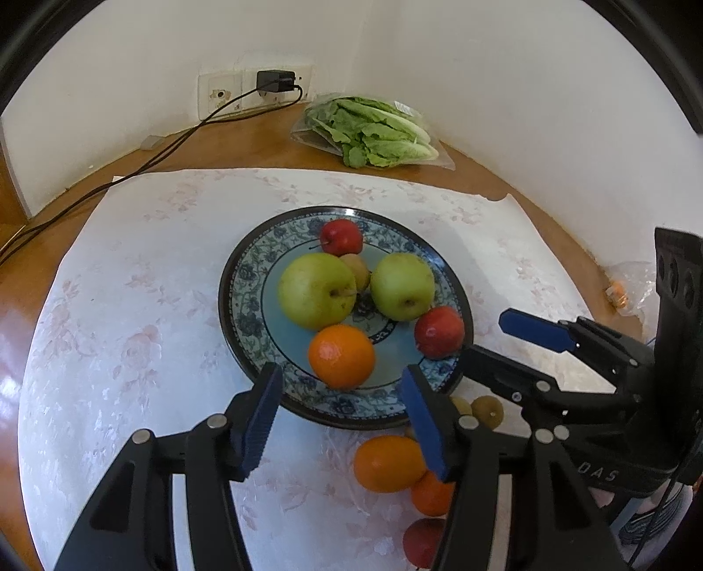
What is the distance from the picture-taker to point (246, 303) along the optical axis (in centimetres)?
16.2

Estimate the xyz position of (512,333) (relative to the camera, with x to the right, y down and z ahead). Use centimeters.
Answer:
(12.1, 2.3, 16.0)

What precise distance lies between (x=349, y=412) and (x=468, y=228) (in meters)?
0.26

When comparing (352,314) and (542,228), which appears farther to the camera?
(542,228)

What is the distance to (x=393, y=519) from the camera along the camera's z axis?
111 mm

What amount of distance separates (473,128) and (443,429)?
620 millimetres

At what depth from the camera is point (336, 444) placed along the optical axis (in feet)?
0.44

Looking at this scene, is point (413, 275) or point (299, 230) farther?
point (299, 230)

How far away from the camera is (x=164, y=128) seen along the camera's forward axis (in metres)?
0.30

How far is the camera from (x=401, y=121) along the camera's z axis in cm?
32.3

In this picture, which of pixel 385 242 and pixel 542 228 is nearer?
pixel 385 242

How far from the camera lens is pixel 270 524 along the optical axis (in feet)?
0.33

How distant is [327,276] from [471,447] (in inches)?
4.16

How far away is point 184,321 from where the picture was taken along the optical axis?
15.3 centimetres

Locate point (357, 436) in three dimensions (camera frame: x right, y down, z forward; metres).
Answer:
(0.009, 0.077, 0.139)

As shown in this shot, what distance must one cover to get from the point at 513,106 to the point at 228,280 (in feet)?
2.01

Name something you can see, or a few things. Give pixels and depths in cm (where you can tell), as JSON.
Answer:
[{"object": "cloth", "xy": [131, 307], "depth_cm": 14.7}, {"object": "cable", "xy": [142, 169]}]

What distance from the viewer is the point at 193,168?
0.857ft
